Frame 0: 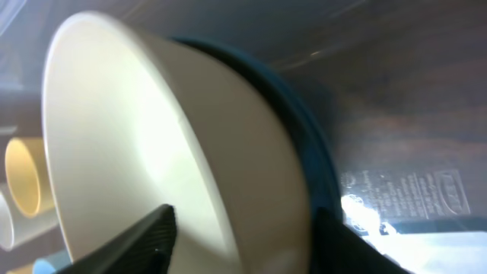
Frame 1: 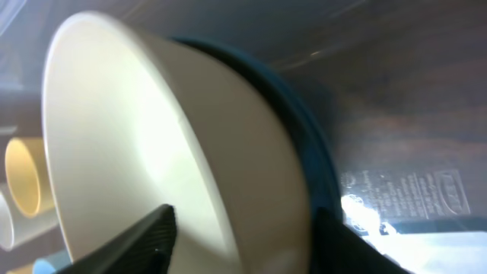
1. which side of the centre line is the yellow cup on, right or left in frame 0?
Left
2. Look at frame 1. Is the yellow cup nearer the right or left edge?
Left
